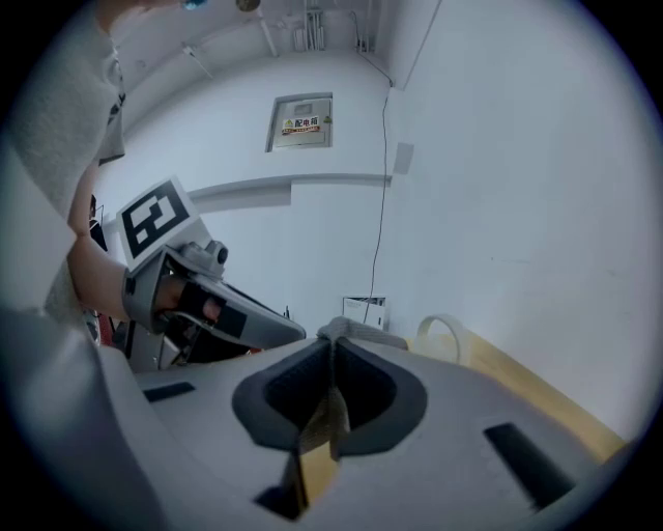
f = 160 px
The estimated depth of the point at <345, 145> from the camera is 0.879m.
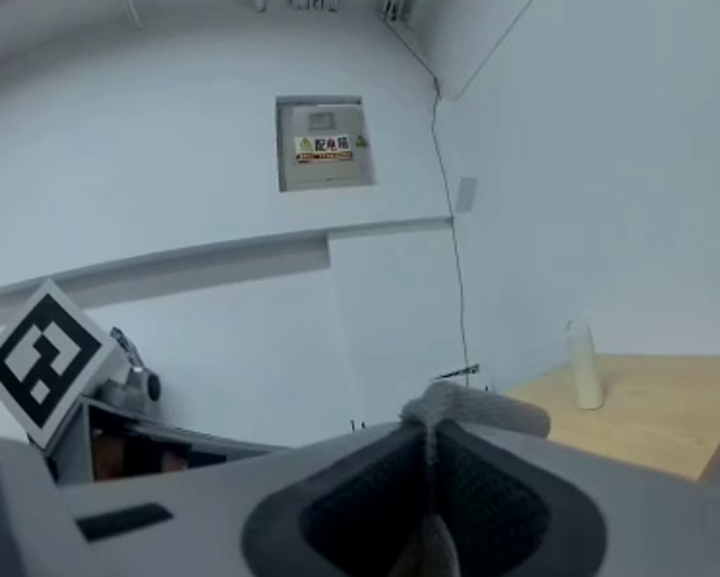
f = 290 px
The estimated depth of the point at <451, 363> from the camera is 1.373m.
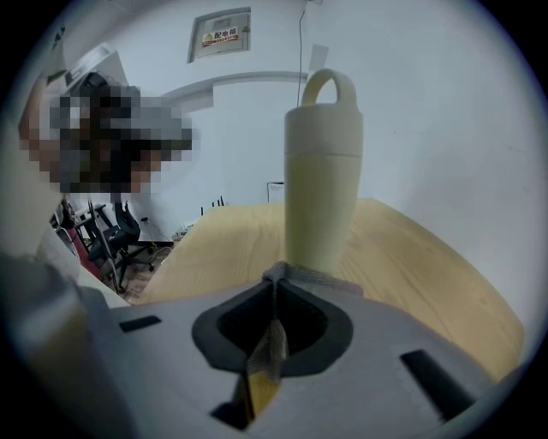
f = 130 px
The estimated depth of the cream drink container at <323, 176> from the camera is 0.091m.
